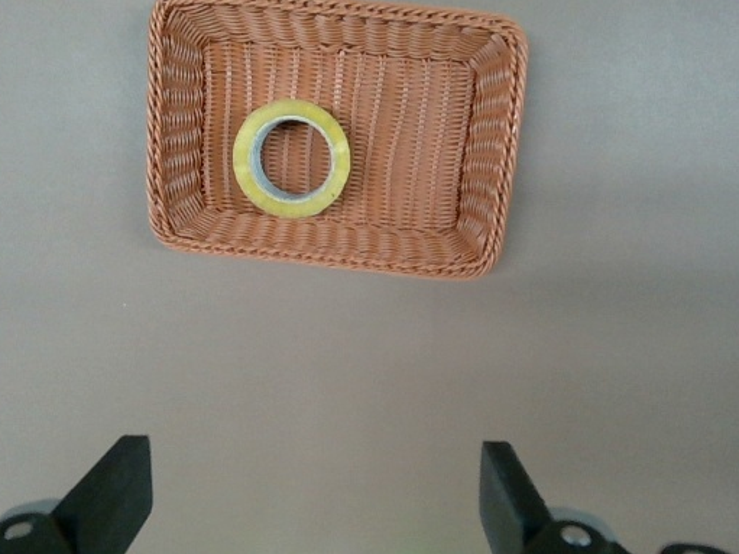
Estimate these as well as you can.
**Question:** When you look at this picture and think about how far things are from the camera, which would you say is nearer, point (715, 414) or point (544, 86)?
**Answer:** Point (544, 86).

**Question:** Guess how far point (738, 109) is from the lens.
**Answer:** 56.9 cm.

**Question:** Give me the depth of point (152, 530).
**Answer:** 69.1 cm.

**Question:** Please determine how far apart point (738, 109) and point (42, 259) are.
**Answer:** 75.4 cm.

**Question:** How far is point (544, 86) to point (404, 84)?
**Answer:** 14.2 cm.

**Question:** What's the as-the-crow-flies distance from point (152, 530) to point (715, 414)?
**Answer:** 68.2 cm.

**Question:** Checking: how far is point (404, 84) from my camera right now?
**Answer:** 56.1 cm.

